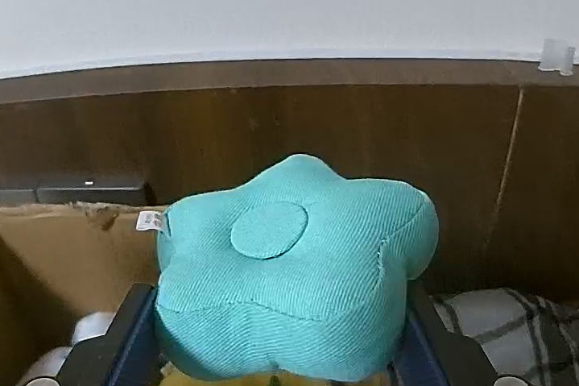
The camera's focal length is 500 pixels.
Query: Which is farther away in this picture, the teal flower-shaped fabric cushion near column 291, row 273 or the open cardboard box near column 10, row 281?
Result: The open cardboard box lies farther out.
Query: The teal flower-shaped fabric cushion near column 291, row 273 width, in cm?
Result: Probably around 6.7 centimetres.
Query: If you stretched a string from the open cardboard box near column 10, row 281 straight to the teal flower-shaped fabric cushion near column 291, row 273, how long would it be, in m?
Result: Best guess: 0.274 metres.
